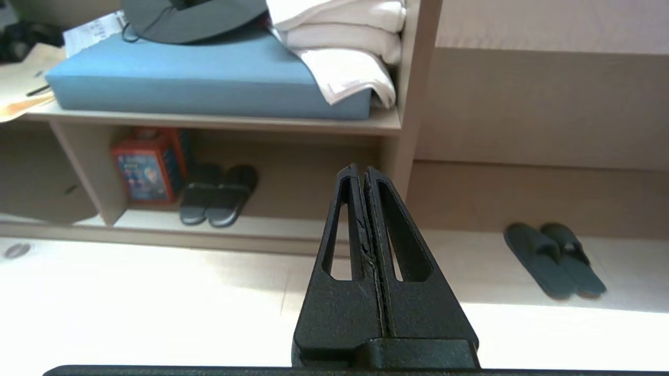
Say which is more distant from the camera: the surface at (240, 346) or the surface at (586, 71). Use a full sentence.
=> Out of the surface at (240, 346) and the surface at (586, 71), the one further from the camera is the surface at (586, 71).
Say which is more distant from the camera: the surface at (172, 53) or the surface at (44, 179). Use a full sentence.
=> Out of the surface at (172, 53) and the surface at (44, 179), the one further from the camera is the surface at (44, 179).
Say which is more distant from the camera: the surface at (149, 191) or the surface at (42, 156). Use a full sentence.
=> Out of the surface at (149, 191) and the surface at (42, 156), the one further from the camera is the surface at (42, 156).
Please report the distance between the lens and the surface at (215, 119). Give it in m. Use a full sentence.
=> From the lens, the surface at (215, 119) is about 0.744 meters away.
